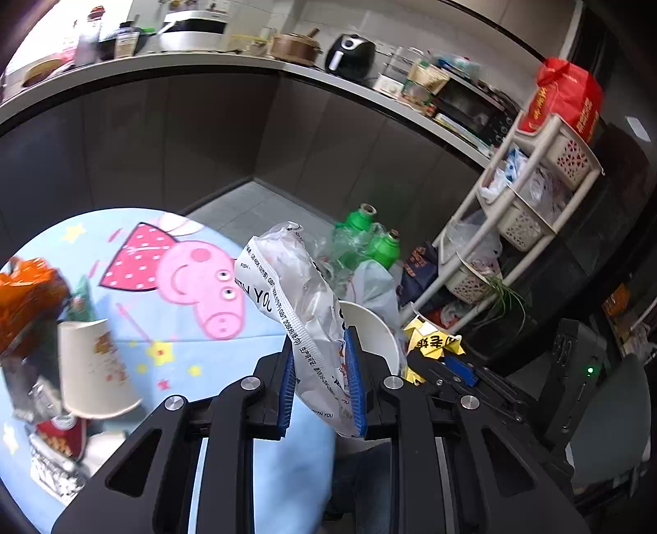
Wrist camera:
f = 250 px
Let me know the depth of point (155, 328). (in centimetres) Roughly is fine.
~23 cm

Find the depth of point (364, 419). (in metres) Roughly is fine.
~0.07 m

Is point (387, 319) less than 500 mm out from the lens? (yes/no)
no

